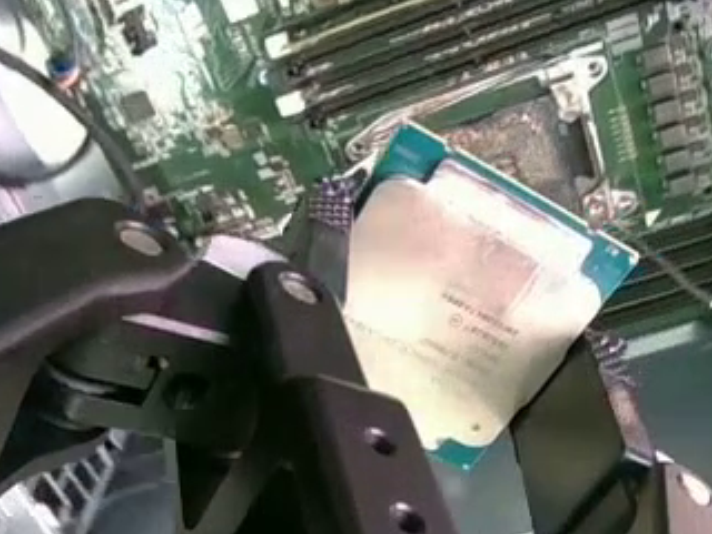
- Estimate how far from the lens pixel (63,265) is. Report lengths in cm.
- About 9.6 cm from the camera.
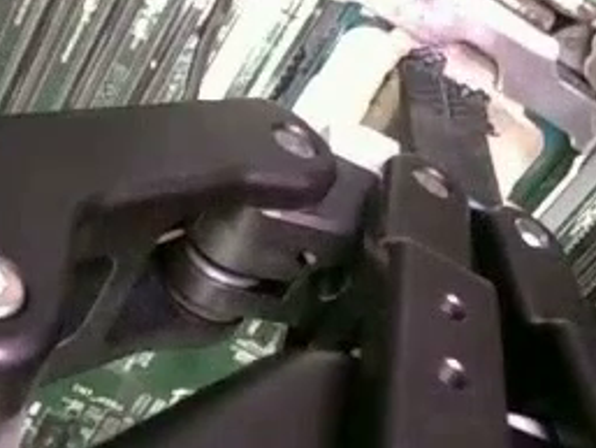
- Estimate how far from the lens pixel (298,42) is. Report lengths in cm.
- About 16.5 cm from the camera.
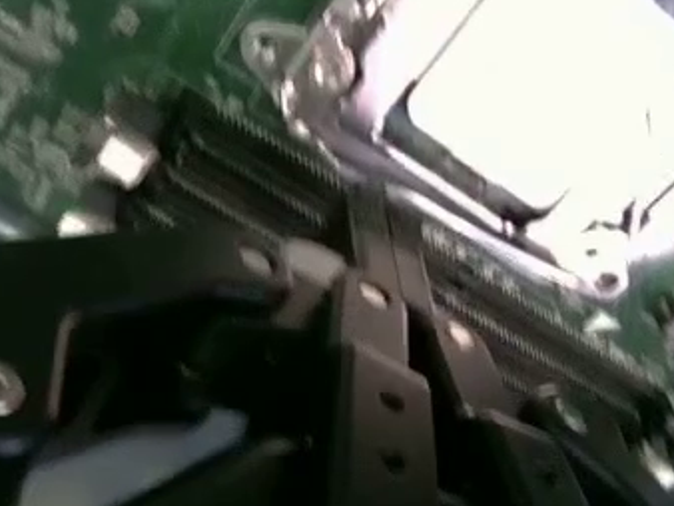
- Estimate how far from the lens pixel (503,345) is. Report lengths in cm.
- About 19.3 cm from the camera.
